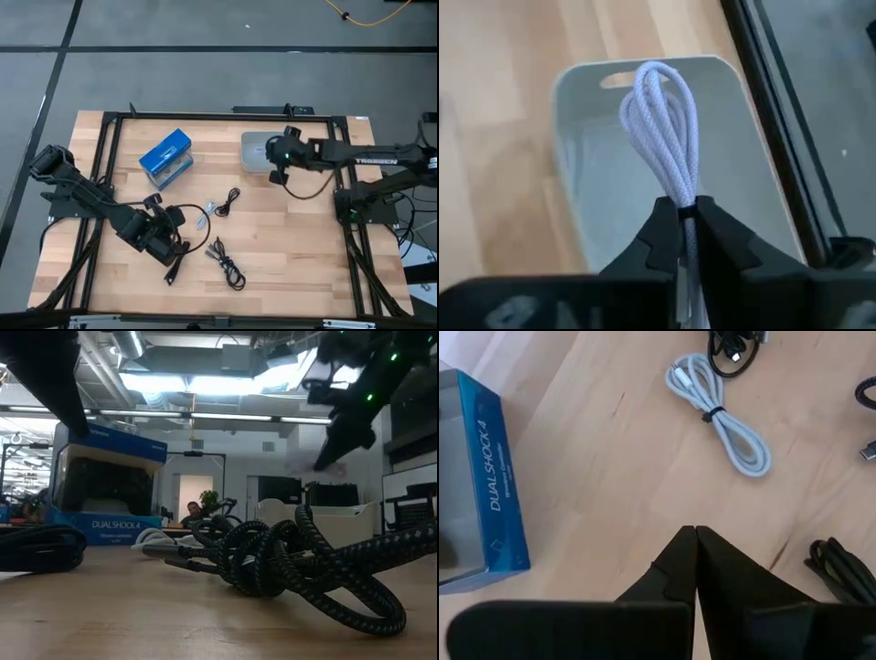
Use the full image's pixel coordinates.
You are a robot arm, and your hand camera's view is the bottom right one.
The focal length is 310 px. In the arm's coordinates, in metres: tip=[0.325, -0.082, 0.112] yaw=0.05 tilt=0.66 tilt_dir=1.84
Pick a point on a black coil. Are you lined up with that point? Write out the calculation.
Black coil: at (845, 572)
Where the gripper would land if lowered straight down: (706, 564)
Offset right in the picture ≈ 0.086 m
Offset up in the picture ≈ -0.007 m
Picture right, in the arm's axes = (cos(yaw), sin(yaw)) = (cos(0.05), sin(0.05)) = (0.999, 0.050)
Picture up, in the arm's axes = (-sin(yaw), cos(yaw)) = (-0.050, 0.999)
Move = offset right × picture right + offset up × picture up = 0.086 × (0.999, 0.050) + (-0.007) × (-0.050, 0.999) = (0.086, -0.003) m
Target = tip + move = (0.325, -0.082) + (0.086, -0.003) = (0.411, -0.085) m
Length of the move = √(0.086² + (-0.003)²) = 0.086 m
Lined up (within 0.02 m)? 0.086 ≥ 0.02, so no
